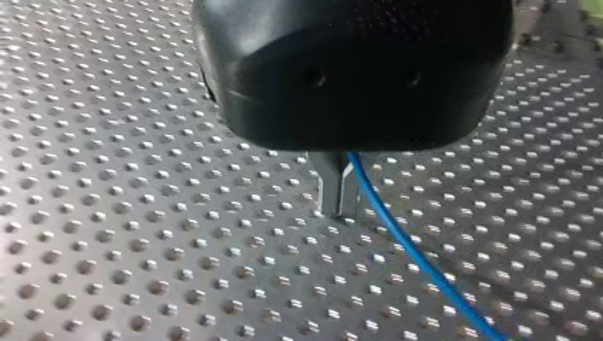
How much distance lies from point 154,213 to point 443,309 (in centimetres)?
17.3

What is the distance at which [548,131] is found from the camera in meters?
0.336

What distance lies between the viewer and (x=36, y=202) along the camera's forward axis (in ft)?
0.840

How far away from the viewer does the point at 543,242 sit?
26.9 centimetres

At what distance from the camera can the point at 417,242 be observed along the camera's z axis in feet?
0.855

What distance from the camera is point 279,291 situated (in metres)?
0.232

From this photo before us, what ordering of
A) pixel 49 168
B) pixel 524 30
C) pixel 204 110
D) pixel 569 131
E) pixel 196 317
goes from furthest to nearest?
pixel 524 30 → pixel 569 131 → pixel 204 110 → pixel 49 168 → pixel 196 317

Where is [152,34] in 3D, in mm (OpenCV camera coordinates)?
(-130, -126, 366)

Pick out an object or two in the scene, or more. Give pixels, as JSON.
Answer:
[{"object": "blue cable", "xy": [414, 249]}]

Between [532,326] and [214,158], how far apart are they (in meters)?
0.213

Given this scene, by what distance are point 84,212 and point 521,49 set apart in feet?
1.280

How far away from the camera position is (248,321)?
22.1cm

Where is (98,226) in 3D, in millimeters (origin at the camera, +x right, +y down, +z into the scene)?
(-119, 24, 248)

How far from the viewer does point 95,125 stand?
0.971 feet

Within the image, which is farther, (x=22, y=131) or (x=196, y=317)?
(x=22, y=131)

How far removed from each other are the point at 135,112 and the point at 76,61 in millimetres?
77

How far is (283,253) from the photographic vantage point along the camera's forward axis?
250mm

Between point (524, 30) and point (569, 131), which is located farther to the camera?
point (524, 30)
